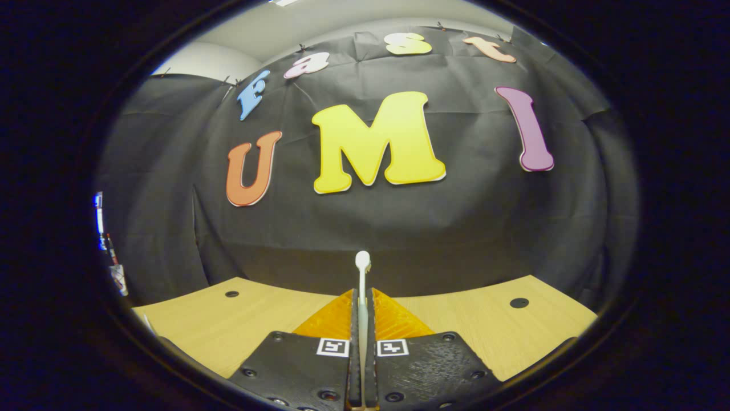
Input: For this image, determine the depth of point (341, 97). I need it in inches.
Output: 19.7 inches
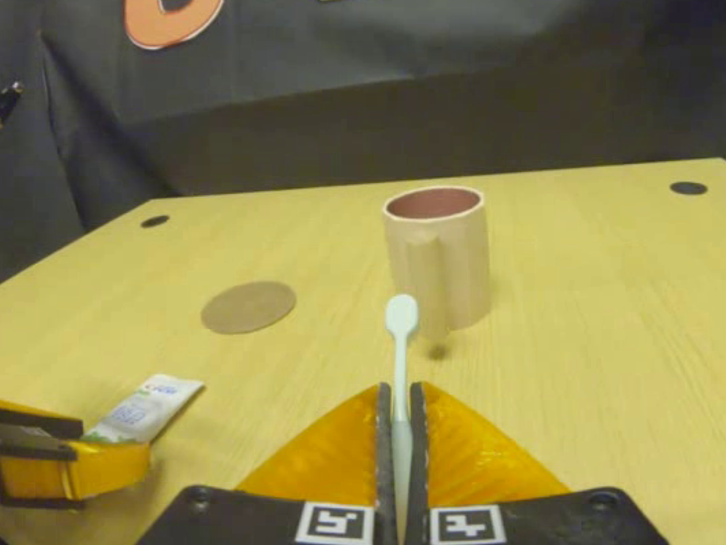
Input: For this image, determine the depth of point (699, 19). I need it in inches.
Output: 15.7 inches
